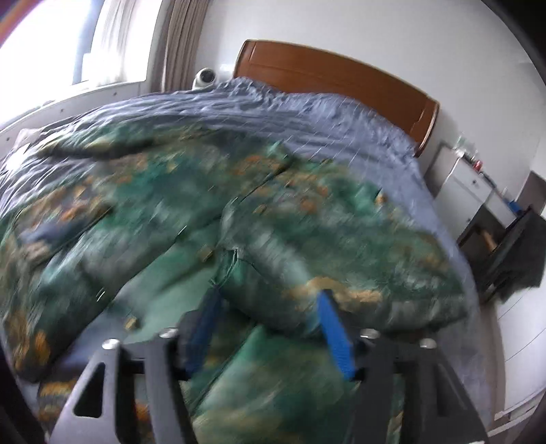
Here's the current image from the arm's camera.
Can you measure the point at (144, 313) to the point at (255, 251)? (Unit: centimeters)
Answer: I get 11.1 cm.
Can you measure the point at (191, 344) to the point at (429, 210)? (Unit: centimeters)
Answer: I get 63.1 cm.
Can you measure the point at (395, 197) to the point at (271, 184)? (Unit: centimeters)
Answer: I get 33.8 cm.
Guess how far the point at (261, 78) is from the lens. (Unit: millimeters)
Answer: Roughly 1472 mm from the viewpoint.
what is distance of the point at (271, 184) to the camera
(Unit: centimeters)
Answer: 30.9 cm.
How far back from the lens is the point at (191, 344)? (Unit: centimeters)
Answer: 6.7 cm.
